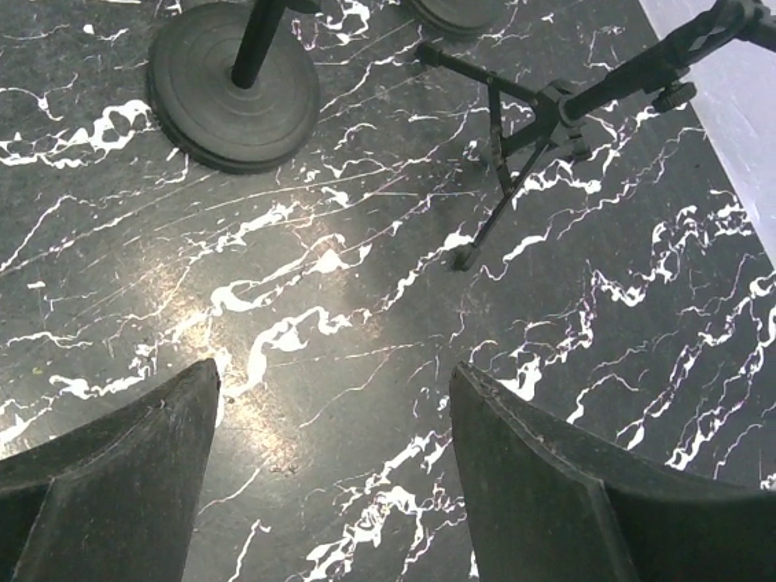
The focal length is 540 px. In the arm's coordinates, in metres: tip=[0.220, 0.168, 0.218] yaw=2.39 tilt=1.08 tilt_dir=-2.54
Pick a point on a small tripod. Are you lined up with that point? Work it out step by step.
Small tripod: pixel (738, 15)
Spot straight below the gripper: (210, 384)
Gap right in the image ≈ 0.209 m
Gap up in the image ≈ 0.175 m
Image right, in the arm's axes = (cos(yaw), sin(yaw)) = (cos(2.39), sin(2.39)) = (-0.731, 0.683)
Image up, in the arm's axes = (-sin(yaw), cos(yaw)) = (-0.683, -0.731)
Move = gap right · image right + gap up · image up = 0.209 · (-0.731, 0.683) + 0.175 · (-0.683, -0.731) = (-0.272, 0.015) m
New position = tip + move = (0.220, 0.168) + (-0.272, 0.015) = (-0.052, 0.183) m
Length of the move = √((-0.272)² + 0.015²) = 0.272 m
Lined up (within 0.02 m)? 0.272 ≥ 0.02, so no
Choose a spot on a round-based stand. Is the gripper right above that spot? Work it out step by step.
Round-based stand: pixel (236, 131)
Spot straight below the gripper: (210, 384)
Gap right in the image ≈ 0.005 m
Gap up in the image ≈ 0.160 m
Image right, in the arm's axes = (cos(yaw), sin(yaw)) = (cos(2.39), sin(2.39)) = (-0.731, 0.683)
Image up, in the arm's axes = (-sin(yaw), cos(yaw)) = (-0.683, -0.731)
Move = gap right · image right + gap up · image up = 0.005 · (-0.731, 0.683) + 0.160 · (-0.683, -0.731) = (-0.113, -0.114) m
New position = tip + move = (0.220, 0.168) + (-0.113, -0.114) = (0.107, 0.054) m
Length of the move = √((-0.113)² + (-0.114)²) = 0.161 m
Lined up (within 0.02 m)? 0.161 ≥ 0.02, so no
